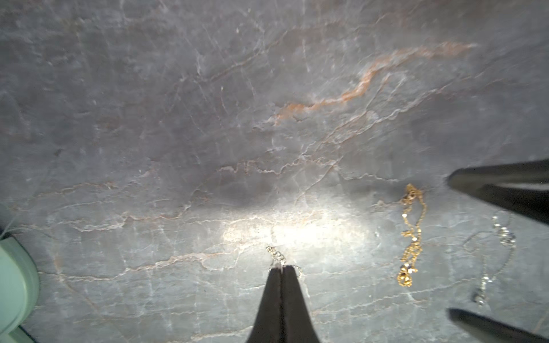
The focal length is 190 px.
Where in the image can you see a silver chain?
[276,254]

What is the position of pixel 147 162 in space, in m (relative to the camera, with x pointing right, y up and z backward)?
(-0.099, 0.005, -0.148)

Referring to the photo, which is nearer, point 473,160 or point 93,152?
point 93,152

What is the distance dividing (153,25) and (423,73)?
0.691 feet

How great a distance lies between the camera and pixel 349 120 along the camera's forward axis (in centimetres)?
15.7

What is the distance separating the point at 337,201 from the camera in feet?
0.54

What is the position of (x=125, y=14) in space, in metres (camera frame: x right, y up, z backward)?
(-0.106, 0.101, -0.134)

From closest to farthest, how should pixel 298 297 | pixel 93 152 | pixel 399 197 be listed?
1. pixel 298 297
2. pixel 93 152
3. pixel 399 197

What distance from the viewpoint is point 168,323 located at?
0.544 ft

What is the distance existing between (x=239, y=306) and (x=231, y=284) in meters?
0.02

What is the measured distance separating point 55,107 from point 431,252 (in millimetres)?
326

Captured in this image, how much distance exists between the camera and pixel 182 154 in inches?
5.87

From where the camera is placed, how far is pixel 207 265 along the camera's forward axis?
0.16m

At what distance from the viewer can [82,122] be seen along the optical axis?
14.0 cm

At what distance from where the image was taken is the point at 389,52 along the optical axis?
0.15m

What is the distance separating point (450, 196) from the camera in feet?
0.57

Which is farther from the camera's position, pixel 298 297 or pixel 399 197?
pixel 399 197

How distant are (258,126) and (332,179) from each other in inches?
2.89
